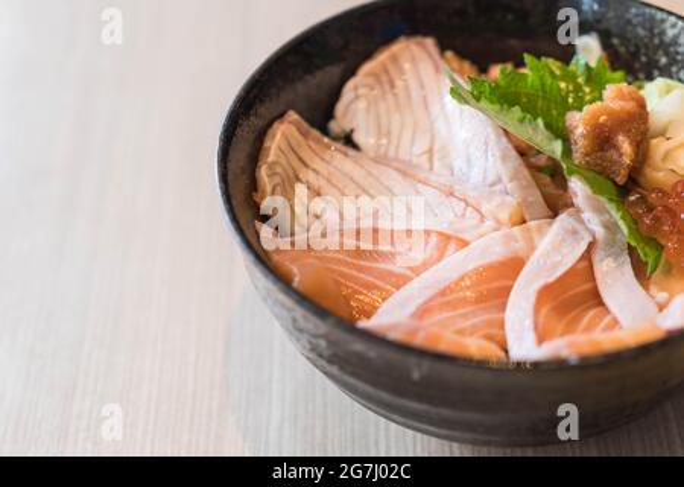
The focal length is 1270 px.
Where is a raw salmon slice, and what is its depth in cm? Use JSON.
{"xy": [359, 181], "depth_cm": 33.9}
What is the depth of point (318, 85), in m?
0.362
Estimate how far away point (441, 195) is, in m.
0.330
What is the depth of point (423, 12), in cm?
37.2
